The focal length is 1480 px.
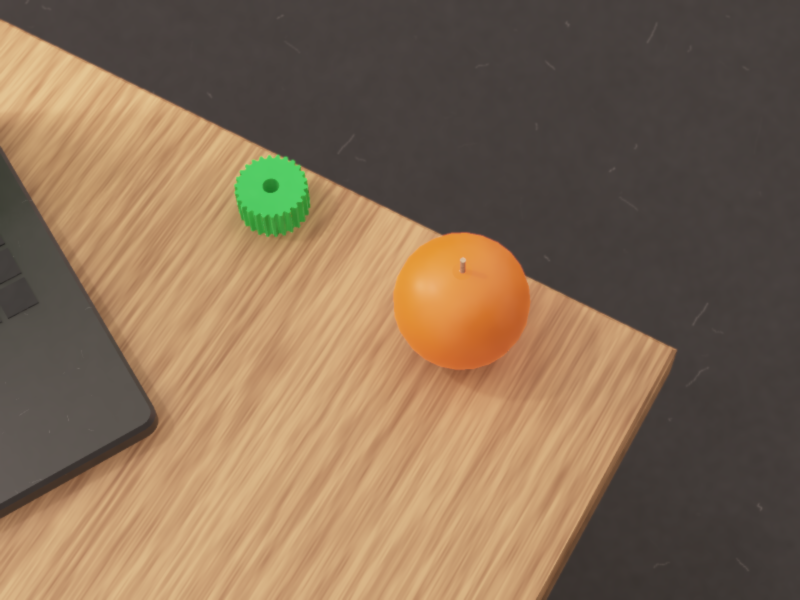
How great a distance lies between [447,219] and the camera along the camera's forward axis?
1.487m

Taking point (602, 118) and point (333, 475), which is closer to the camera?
point (333, 475)

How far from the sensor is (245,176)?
2.379ft

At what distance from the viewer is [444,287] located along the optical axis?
0.652 m

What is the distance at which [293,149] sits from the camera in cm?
152.9

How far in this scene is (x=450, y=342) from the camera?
2.151 feet

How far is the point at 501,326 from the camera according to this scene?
2.153 ft

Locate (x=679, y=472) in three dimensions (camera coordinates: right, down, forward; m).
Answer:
(0.256, 0.158, 1.359)

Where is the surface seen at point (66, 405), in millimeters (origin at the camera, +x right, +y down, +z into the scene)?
(-153, 48, 679)

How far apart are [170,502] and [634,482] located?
0.760 metres

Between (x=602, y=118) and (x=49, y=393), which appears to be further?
(x=602, y=118)

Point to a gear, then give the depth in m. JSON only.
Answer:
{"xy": [272, 195], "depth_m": 0.720}

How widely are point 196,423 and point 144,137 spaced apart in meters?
0.162

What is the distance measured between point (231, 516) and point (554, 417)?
154mm

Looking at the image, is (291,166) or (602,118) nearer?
(291,166)

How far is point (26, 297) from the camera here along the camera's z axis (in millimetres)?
704

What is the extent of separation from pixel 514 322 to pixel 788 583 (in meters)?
0.751

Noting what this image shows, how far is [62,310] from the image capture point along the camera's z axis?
0.702 meters
